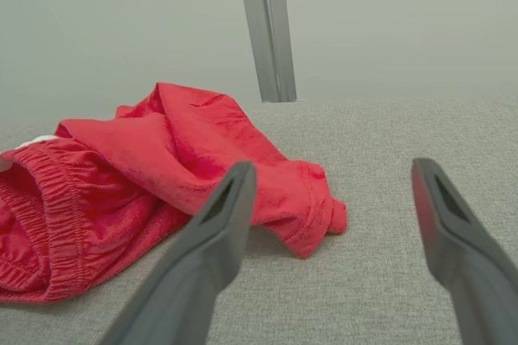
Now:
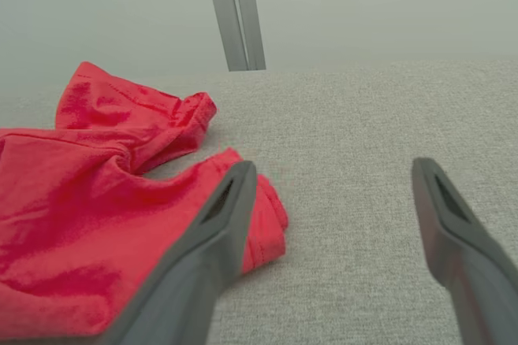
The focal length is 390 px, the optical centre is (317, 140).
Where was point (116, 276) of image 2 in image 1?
hidden
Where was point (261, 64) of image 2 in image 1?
[292, 97]
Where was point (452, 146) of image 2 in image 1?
[481, 178]
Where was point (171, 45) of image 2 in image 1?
[208, 76]
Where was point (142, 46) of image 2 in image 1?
[181, 77]
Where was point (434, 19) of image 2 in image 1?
[460, 54]
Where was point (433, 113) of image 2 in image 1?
[462, 146]
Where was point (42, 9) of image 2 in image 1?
[93, 41]
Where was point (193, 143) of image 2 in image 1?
hidden
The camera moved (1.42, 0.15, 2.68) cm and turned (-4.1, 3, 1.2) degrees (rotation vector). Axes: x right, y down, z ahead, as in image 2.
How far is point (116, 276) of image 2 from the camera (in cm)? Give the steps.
In image 1: hidden, so can't triangulate
Depth by eye ≈ 19.1 cm
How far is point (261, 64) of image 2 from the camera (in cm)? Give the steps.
In image 1: (292, 97)
Lens distortion: small
Corrected for the turn = (292, 97) rotated by (4.1, -3, -1.2) degrees = (270, 69)
Parallax in x = 270 − 261 = 9 px, too small to triangulate
Depth by eye ≈ 75.9 cm
